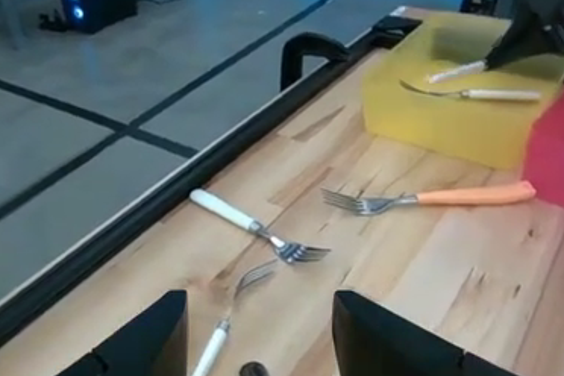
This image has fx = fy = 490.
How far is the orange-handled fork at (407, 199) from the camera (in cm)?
45.7
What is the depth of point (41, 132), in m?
2.281
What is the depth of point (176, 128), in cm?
220.2
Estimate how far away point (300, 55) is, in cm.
71.6
